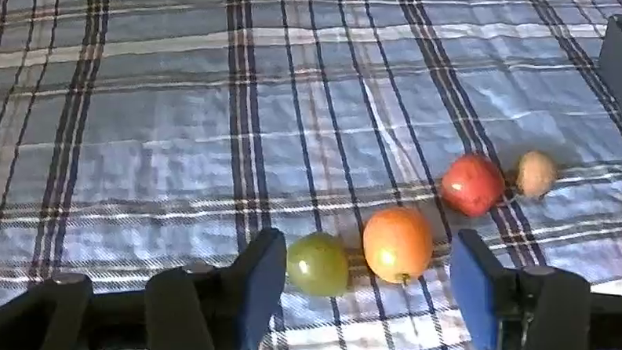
Scanning the photo from top to bottom, do you reach the orange-yellow fruit seen at x=394, y=238 after the red fruit seen at x=472, y=184? Return JSON.
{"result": "yes"}

Tearing strips off a print of this image starting at its top, which of the orange-yellow fruit seen at x=394, y=238 or the red fruit seen at x=472, y=184 is torn away first? Return JSON.
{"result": "the red fruit"}

If you faced the camera, which of your ears, right or left, would be farther from the red fruit seen at x=472, y=184? Return JSON.
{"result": "right"}

